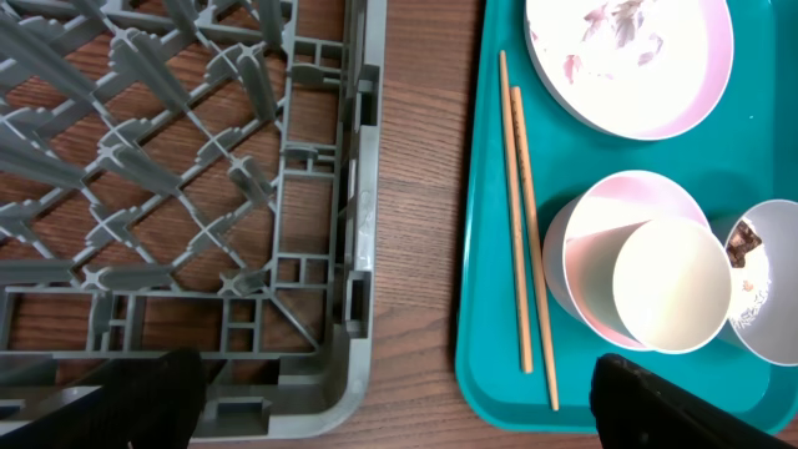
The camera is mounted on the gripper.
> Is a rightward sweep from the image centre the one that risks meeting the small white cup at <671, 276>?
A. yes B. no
A. yes
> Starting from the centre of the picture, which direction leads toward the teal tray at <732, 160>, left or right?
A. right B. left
A. right
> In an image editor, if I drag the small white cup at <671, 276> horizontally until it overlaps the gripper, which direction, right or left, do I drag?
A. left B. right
A. left
